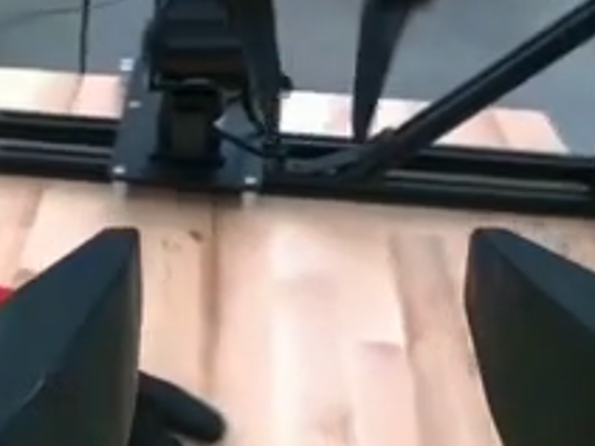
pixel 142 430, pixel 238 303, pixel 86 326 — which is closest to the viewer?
pixel 86 326

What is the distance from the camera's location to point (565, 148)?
0.880 m

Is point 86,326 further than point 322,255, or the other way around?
point 322,255

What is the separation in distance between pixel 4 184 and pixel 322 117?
12.22 inches

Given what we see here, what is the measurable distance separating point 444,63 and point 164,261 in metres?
2.418

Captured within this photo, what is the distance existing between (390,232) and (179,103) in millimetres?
201

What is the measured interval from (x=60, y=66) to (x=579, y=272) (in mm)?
2717

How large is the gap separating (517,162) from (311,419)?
353mm

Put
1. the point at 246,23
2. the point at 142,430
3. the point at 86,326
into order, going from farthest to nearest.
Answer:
the point at 142,430, the point at 246,23, the point at 86,326

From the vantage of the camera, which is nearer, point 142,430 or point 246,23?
point 246,23

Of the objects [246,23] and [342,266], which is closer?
[246,23]

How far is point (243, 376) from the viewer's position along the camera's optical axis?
60.6 centimetres

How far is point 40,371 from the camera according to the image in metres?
0.071

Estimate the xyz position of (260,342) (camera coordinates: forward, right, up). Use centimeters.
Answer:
(63.2, -2.6, -8.0)

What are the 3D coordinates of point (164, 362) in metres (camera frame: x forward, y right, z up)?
(0.605, -0.088, -0.090)

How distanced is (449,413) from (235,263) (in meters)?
0.191

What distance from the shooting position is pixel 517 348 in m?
0.095

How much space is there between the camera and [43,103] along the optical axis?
836 millimetres

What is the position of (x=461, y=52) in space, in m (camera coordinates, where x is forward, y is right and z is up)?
(3.070, 0.543, 0.576)

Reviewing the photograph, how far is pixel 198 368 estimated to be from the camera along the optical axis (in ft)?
1.984

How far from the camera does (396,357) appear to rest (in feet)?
2.101

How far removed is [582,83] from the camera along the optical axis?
9.624 feet

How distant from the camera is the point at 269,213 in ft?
2.474
